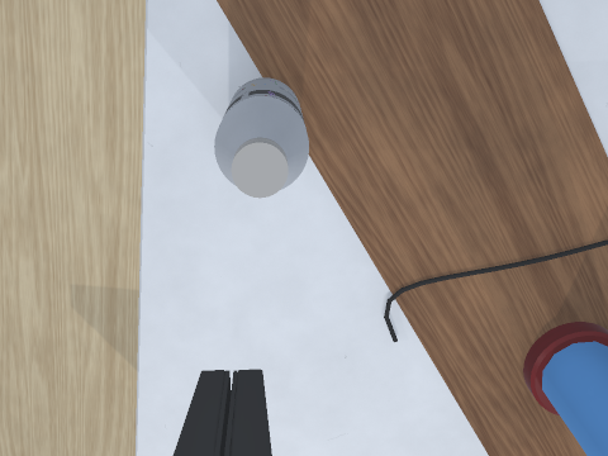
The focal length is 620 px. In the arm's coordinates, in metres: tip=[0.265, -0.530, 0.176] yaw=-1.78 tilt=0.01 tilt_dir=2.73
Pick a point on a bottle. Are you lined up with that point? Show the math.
Bottle: at (261, 128)
Going straight down, the gripper lands at: (257, 172)
Error right in the image ≈ 0.001 m
Error up in the image ≈ 0.019 m
Image right, in the arm's axes = (cos(yaw), sin(yaw)) = (cos(-1.78), sin(-1.78)) = (-0.208, -0.978)
Image up, in the arm's axes = (-sin(yaw), cos(yaw)) = (0.978, -0.208)
Move = error right · image right + error up · image up = 0.001 · (-0.208, -0.978) + 0.019 · (0.978, -0.208) = (0.018, -0.005) m
New position = tip + move = (0.265, -0.530) + (0.018, -0.005) = (0.283, -0.535) m
Length of the move = √(0.018² + (-0.005)²) = 0.019 m
Lined up (within 0.02 m)? 0.019 < 0.02, so yes
